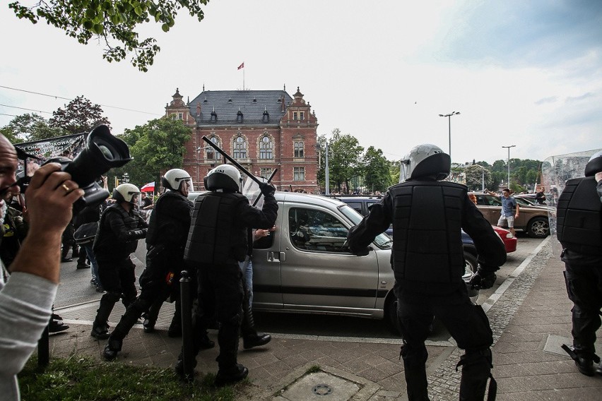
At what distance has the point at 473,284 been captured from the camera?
2.92m

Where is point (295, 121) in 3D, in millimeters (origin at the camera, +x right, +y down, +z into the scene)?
(-828, -12414, 54438)

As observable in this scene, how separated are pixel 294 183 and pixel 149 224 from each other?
50.3m

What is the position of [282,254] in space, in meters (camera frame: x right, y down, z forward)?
(-0.25, 0.72, 4.66)

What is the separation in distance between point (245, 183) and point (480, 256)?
9.31ft

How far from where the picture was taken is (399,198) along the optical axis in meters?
2.72

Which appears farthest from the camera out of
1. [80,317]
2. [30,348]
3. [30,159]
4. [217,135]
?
[217,135]

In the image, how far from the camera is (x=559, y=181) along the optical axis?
14.1 feet

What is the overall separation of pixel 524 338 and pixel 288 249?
3116mm

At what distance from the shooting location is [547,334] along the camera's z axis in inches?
172

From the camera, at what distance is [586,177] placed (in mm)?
3445

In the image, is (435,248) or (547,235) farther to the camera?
(547,235)

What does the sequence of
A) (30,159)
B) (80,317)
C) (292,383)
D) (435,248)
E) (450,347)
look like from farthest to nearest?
(80,317) > (450,347) > (292,383) > (435,248) > (30,159)

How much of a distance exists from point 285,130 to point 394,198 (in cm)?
5288

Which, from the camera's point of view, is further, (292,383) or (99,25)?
(99,25)

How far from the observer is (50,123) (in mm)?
29672

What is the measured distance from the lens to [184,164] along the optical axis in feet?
175

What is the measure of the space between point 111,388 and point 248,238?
74.9 inches

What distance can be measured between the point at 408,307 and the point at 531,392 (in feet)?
5.25

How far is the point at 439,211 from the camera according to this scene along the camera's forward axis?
2.58 meters

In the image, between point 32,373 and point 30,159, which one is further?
point 32,373

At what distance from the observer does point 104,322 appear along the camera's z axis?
14.7ft

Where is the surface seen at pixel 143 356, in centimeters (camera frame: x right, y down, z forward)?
(-179, 176, 395)
